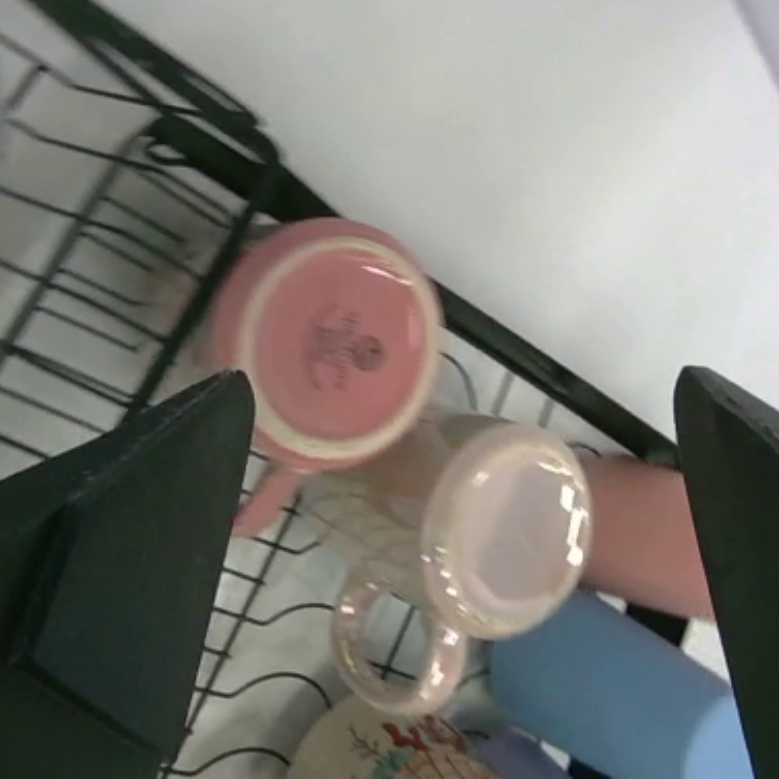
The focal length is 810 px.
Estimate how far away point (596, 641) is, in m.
0.420
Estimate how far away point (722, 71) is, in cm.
60.3
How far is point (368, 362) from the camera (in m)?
0.282
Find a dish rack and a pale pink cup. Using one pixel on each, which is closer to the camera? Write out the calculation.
Dish rack: at (27, 329), depth ≈ 33.5 cm
Pale pink cup: at (327, 313), depth ≈ 27.1 cm
Compare the depths: 27.1 < 33.5
Answer: pale pink cup
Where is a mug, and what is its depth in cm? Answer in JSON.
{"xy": [465, 521], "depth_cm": 30.2}
